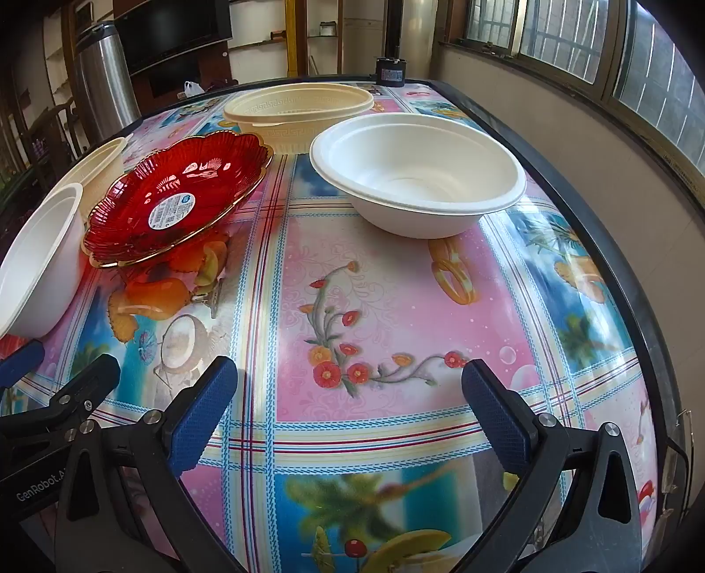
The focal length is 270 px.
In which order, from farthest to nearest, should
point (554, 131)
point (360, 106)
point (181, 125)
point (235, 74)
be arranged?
point (235, 74) > point (554, 131) > point (181, 125) > point (360, 106)

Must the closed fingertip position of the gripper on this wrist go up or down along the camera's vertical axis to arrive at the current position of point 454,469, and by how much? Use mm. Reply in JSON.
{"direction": "down", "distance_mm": 37}

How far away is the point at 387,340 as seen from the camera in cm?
12.2

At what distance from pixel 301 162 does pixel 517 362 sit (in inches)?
8.40

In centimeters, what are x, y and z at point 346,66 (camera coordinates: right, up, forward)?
(-2.1, 169.2, 156.7)

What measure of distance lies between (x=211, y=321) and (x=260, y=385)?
0.044 meters

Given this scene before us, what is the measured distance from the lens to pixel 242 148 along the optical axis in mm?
188

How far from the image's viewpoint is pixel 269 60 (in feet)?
5.027

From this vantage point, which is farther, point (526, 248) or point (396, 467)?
point (526, 248)

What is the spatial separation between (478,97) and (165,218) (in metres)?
1.694

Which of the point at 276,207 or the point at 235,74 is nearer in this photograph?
the point at 276,207

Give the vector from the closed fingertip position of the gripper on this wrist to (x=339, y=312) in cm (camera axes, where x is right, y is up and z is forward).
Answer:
(-0.6, 2.5, 0.2)

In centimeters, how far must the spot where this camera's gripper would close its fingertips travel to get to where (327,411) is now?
3.1

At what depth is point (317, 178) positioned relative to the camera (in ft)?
0.645

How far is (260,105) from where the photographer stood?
0.787 ft

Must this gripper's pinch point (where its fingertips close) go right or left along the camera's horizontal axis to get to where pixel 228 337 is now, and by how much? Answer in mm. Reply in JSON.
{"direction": "left", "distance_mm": 60}

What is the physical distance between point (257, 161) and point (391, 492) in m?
0.209

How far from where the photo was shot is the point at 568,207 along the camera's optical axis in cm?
18.5

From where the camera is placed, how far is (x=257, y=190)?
18.8cm

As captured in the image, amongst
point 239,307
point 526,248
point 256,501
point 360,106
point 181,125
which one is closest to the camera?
point 256,501

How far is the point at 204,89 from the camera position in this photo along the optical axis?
155.1cm

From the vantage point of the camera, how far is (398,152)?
0.625 feet

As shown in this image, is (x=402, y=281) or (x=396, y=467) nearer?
(x=396, y=467)

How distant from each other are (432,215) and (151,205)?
0.219 m

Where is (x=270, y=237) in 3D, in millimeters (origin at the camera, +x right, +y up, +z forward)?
(-48, 31, 160)

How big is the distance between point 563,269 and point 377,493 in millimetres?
174

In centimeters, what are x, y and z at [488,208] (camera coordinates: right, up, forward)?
(6.3, 3.6, 10.8)
